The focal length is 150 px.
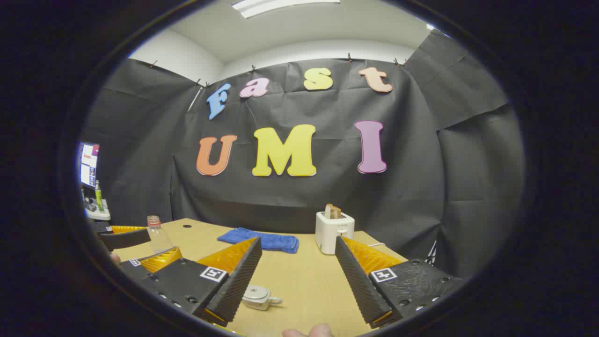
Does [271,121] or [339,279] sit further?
[271,121]

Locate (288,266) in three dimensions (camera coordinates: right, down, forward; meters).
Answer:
(-0.043, 0.364, 0.414)

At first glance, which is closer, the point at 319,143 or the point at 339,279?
the point at 339,279

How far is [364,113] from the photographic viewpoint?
2.406ft

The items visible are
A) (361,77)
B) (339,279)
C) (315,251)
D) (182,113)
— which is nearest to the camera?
(339,279)

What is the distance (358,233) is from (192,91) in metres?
1.91

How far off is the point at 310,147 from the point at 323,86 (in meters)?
0.50

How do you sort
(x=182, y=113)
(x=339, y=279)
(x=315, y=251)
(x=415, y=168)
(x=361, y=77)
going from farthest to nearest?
1. (x=182, y=113)
2. (x=361, y=77)
3. (x=415, y=168)
4. (x=315, y=251)
5. (x=339, y=279)

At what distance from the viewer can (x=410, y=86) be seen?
2.054ft

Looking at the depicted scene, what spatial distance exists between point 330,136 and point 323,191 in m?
0.33

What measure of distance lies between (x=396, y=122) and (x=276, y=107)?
2.386ft

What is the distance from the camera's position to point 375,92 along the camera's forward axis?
0.72m

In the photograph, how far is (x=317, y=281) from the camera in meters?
0.32

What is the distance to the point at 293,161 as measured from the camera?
79.2 cm

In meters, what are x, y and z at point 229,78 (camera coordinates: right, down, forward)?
(-0.669, -0.994, 1.008)

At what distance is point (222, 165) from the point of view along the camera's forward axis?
844 millimetres

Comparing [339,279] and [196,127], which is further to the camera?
[196,127]

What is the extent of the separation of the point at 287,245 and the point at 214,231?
42.3 centimetres

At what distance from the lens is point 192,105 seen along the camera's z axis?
96.6cm

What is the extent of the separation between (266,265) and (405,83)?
1347mm

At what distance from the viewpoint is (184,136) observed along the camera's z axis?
0.91 meters

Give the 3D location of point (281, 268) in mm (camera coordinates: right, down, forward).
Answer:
(-67, 362, 398)

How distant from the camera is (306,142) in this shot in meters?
0.79
